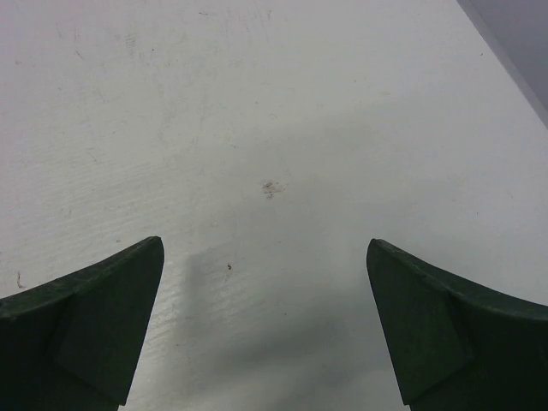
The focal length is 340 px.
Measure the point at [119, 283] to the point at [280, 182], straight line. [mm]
116 mm
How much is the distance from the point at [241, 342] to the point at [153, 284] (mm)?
62 mm
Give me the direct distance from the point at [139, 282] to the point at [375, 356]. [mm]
124 mm
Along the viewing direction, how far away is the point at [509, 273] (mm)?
187 mm
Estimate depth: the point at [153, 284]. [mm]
137 mm
